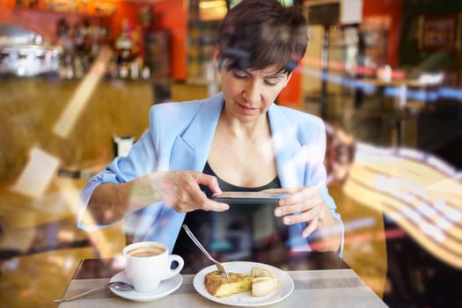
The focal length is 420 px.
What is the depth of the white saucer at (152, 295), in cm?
60.3
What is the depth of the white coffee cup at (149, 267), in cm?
60.2
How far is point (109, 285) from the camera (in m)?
0.611
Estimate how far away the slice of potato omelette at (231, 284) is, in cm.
62.3
